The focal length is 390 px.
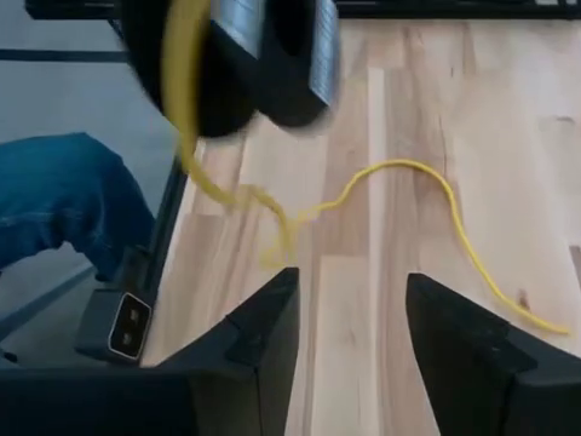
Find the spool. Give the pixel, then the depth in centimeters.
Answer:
(233,61), 9.3 centimeters

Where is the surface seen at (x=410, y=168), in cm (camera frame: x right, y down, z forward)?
(12.2, -5.0, 39.0)

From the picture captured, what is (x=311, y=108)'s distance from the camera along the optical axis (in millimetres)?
113

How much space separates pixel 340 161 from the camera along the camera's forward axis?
0.40 meters

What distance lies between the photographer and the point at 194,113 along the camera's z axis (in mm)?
113

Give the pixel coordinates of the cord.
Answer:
[416, 165]

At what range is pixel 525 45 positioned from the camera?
1.523 feet

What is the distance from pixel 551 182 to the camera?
14.42 inches

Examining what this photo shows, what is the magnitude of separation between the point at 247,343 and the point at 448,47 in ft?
1.68

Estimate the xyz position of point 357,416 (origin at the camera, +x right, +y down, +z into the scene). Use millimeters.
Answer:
(50, 147, 286)

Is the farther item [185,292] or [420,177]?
[420,177]

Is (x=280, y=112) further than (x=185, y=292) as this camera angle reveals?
No

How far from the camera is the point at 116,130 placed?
4.933 feet

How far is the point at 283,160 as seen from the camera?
41.1 cm

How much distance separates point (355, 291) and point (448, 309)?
0.26 metres

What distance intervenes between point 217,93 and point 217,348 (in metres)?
0.07

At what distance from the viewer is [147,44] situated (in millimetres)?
103

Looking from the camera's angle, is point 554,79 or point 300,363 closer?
point 300,363

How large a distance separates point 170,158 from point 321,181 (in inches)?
44.32
